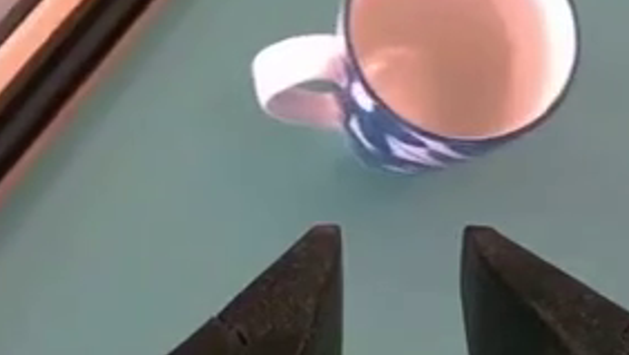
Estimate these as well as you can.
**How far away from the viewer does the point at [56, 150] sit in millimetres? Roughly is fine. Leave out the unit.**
334

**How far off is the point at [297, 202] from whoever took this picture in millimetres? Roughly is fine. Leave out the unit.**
340

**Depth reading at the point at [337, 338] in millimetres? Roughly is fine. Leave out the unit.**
93

